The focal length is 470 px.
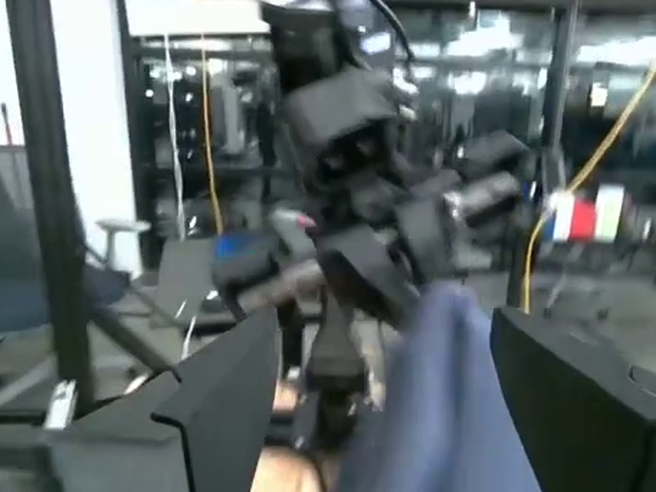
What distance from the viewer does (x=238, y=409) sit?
0.248 feet

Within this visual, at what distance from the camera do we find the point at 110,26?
328.7 cm

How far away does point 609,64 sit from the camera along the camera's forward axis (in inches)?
129.00

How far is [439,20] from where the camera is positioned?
10.879 feet

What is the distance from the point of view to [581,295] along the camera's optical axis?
131.47 inches

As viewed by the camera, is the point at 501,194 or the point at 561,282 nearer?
the point at 501,194

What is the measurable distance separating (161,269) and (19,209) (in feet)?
4.546

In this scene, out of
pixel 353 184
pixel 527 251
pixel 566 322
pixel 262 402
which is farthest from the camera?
pixel 566 322

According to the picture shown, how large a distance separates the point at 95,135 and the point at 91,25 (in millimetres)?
730

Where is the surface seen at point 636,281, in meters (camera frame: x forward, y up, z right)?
(3.520, -0.276, 2.413)

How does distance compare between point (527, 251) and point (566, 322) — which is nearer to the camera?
point (527, 251)

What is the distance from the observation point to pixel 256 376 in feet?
0.281

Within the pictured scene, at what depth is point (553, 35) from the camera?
10.713ft

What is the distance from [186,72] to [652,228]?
319.6 cm

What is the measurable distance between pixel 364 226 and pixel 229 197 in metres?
3.607

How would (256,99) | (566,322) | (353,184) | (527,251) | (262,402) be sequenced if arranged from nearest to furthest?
(262,402) < (353,184) < (527,251) < (566,322) < (256,99)

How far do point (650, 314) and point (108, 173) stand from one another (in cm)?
398.9

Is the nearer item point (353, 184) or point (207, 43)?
point (353, 184)

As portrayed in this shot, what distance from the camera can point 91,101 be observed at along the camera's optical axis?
324.1 cm

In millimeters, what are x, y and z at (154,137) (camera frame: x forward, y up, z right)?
(3645, 838, -1330)

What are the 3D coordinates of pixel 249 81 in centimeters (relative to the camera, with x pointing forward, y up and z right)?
(354.2, 124.5, -58.7)

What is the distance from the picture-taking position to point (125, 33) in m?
3.397

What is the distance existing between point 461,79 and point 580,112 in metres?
0.939
